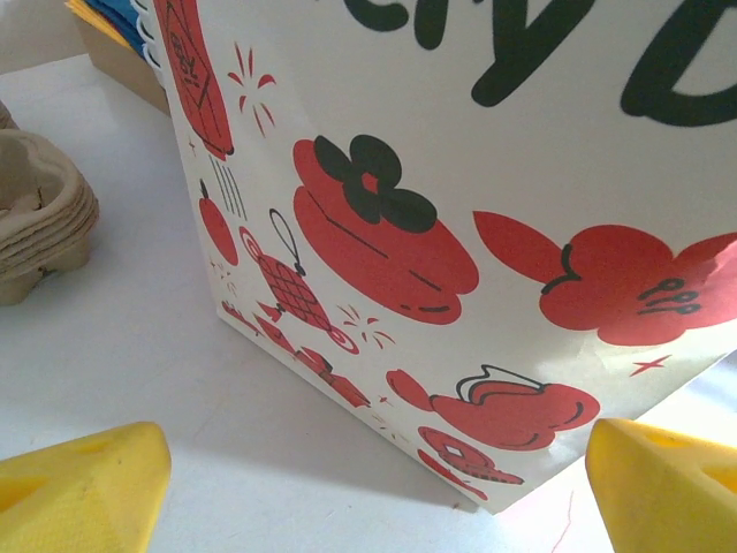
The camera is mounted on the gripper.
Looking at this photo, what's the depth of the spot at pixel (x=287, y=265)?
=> 7.2 in.
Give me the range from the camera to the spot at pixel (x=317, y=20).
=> 4.0 in.
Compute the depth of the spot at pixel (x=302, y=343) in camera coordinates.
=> 9.0 in.
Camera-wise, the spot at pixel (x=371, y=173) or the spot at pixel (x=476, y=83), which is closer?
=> The spot at pixel (x=476, y=83).
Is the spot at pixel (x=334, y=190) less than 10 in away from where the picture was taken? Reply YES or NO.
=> YES.
